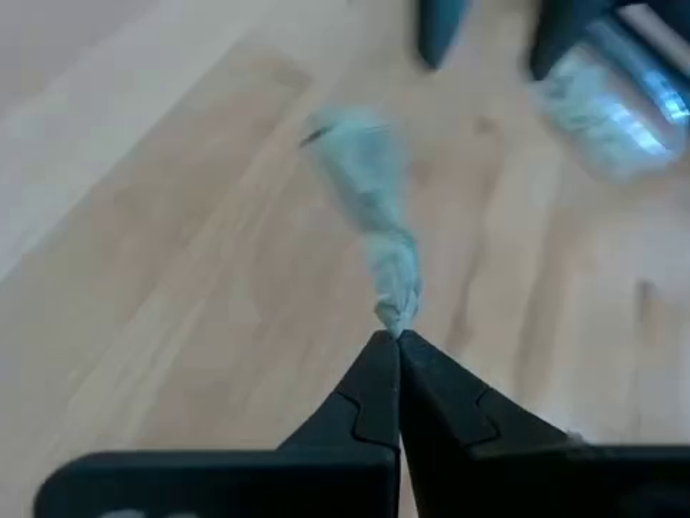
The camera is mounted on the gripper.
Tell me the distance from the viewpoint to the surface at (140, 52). Close to 23.9 centimetres.
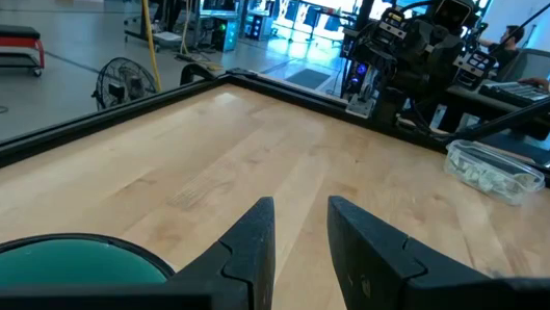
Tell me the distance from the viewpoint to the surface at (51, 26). Close to 401.0 centimetres.
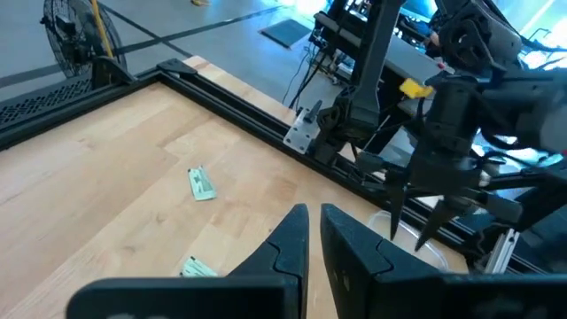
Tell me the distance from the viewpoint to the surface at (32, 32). Close to 181.4 centimetres.
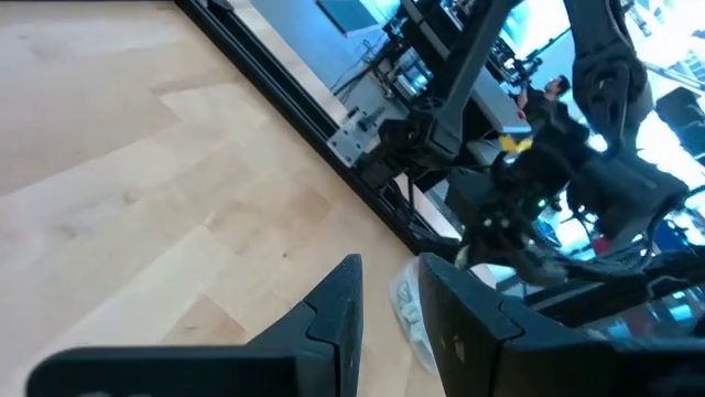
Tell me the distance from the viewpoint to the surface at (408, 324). Close to 44.9 centimetres.
